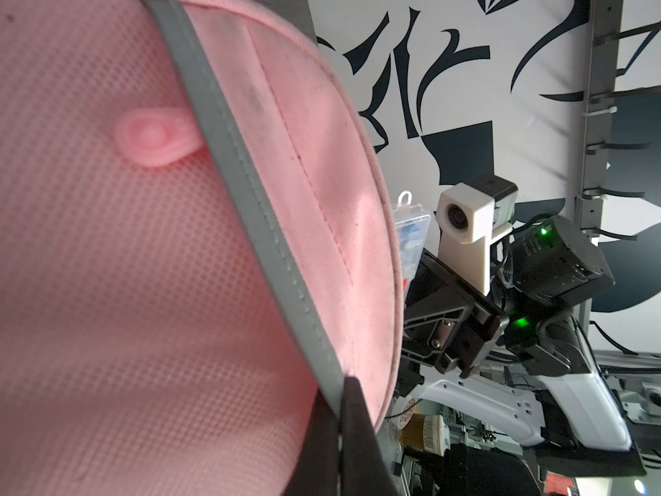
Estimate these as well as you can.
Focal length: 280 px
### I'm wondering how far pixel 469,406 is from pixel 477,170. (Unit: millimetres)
roughly 412 mm

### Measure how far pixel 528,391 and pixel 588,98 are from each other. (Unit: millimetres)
roughly 437 mm

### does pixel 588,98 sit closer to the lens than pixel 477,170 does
yes

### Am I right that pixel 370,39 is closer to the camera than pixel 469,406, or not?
no

